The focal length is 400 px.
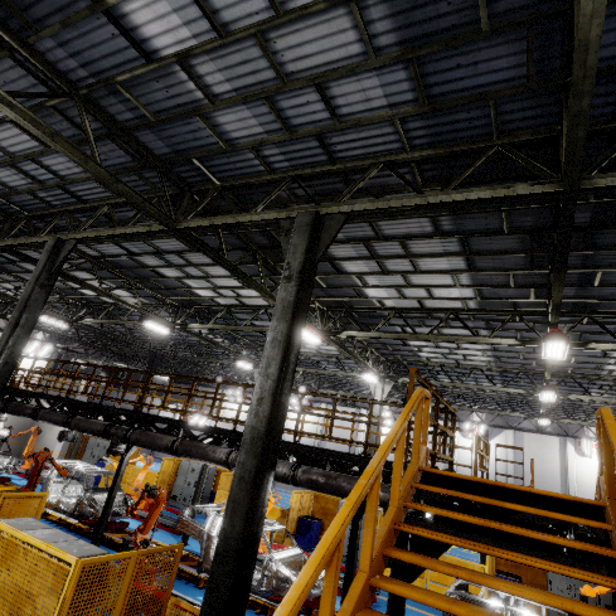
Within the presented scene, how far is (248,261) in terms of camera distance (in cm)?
1290

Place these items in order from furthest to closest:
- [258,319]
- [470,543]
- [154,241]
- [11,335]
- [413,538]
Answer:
[258,319] > [154,241] > [11,335] > [413,538] > [470,543]

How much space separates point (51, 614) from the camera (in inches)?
225

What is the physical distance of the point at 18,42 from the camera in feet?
20.4

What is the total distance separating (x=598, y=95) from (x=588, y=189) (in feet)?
4.20

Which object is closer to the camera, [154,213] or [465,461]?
[154,213]

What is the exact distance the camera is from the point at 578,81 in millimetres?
3771

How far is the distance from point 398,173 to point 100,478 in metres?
24.7

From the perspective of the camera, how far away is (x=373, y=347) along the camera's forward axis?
20.0 m

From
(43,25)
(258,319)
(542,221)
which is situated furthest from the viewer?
(258,319)

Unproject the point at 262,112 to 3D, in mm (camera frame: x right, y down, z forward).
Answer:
(-756, -3335, 6667)

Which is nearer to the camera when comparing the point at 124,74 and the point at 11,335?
the point at 124,74

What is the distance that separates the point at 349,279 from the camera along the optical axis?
12630mm

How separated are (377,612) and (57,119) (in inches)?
374

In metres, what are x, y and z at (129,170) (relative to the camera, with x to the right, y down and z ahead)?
(-3.52, -2.75, 8.00)

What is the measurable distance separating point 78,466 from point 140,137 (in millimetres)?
14000

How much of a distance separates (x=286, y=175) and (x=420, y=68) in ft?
11.0

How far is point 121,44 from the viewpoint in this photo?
19.6ft

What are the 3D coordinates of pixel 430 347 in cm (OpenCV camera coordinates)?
(551, 168, 1792)

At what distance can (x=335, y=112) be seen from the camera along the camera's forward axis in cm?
630

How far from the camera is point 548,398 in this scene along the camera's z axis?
54.3 ft

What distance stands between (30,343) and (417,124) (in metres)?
38.8

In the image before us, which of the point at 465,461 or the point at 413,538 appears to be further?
the point at 465,461
